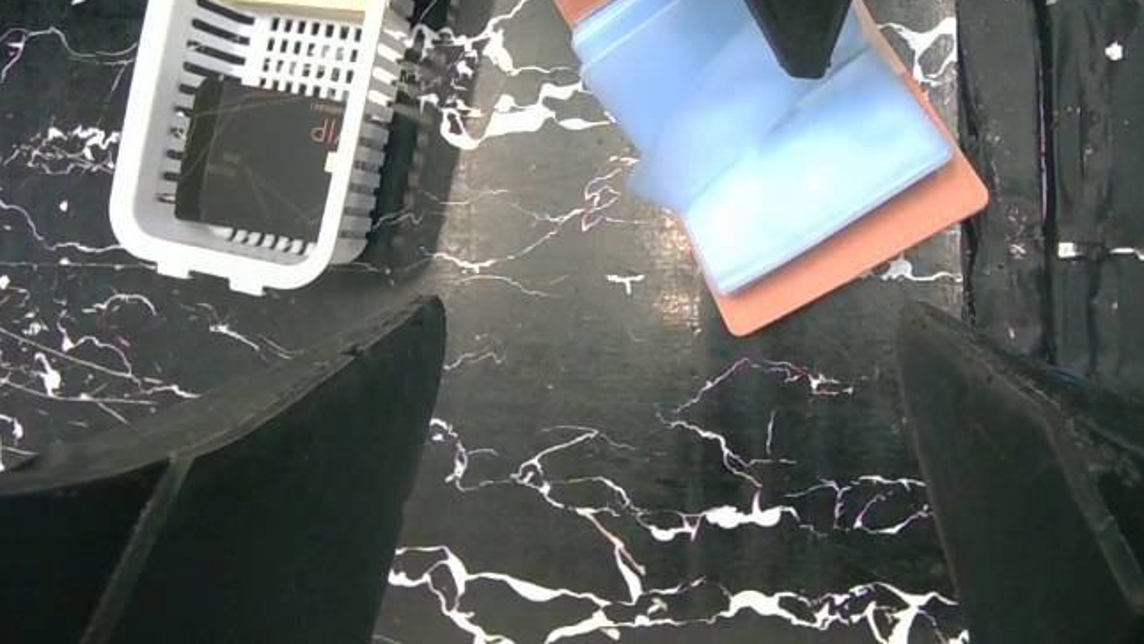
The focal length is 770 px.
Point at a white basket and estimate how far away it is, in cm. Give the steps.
Location: (329, 59)
Opposite edges: (149, 1), (403, 53)
Size in pixels = √((403 - 149)² + (53 - 1)²) = 259 px
True size ≈ 10.7 cm
Depth = focal length × true size / size in pixels = 770 × 10.7 / 259 = 31.8 cm
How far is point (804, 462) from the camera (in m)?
0.297
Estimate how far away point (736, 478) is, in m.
0.301
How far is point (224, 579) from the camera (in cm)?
7.8
